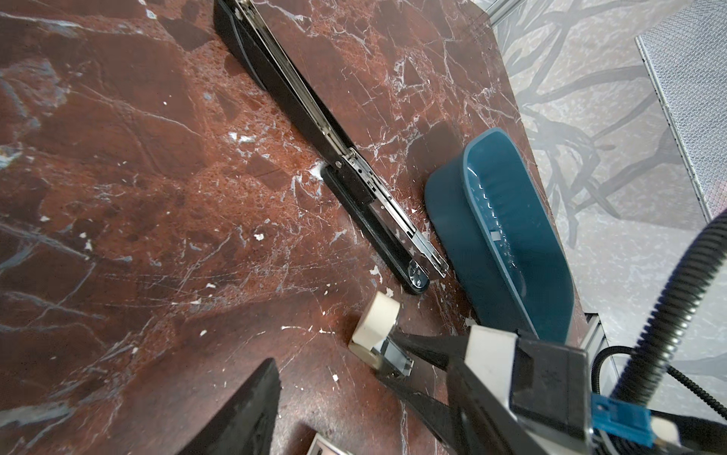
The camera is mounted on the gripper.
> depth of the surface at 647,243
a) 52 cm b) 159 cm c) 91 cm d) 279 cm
a
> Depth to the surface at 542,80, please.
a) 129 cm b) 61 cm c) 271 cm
b
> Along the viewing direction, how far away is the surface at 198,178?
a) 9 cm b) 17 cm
b
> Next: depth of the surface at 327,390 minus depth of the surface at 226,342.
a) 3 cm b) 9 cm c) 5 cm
a
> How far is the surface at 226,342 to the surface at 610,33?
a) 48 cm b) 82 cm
b
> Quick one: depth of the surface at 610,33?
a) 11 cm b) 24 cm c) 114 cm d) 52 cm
d
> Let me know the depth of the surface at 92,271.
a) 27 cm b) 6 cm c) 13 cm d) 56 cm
c
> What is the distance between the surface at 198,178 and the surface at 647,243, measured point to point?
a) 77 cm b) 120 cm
a
